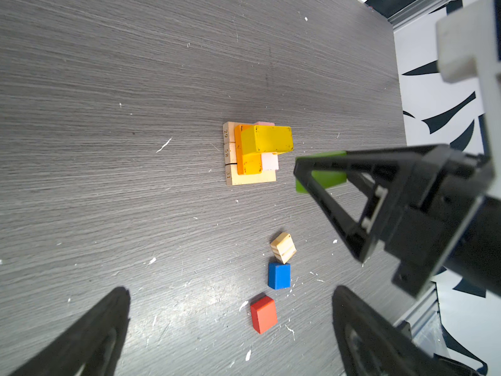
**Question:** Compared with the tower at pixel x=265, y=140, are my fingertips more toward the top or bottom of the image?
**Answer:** Bottom.

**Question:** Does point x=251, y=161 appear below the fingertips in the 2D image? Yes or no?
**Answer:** No.

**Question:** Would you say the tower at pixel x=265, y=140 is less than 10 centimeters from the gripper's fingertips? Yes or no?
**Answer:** No.

